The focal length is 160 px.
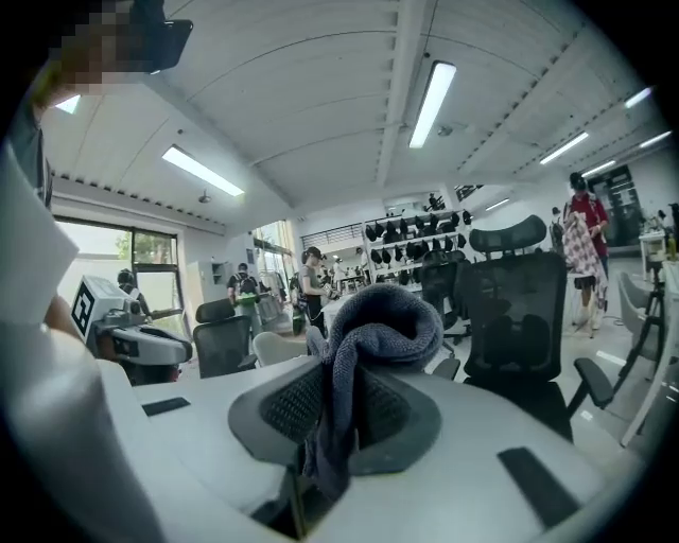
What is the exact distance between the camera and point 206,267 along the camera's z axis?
242.5 centimetres

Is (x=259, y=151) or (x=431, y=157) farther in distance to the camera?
(x=431, y=157)

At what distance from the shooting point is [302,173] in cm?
241.3

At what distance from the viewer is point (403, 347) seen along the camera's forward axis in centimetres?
7.5

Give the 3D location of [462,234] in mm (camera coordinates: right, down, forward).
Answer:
(2170, -726, 2384)

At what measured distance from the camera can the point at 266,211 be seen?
3.22 meters

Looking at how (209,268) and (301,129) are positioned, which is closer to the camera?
(301,129)

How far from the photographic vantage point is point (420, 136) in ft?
4.71

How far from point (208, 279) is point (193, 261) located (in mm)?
617

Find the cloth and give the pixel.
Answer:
[382, 319]

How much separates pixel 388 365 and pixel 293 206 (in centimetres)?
370.4

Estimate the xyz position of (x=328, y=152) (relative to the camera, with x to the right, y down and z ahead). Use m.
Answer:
(-0.164, -1.848, 2.038)

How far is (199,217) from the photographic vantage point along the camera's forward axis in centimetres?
264.5

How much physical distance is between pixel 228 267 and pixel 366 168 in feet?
10.95

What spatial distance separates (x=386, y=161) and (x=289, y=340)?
2.81 meters

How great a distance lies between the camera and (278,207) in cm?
317.7

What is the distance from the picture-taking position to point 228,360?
1.04 m

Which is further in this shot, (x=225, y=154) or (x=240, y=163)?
(x=240, y=163)
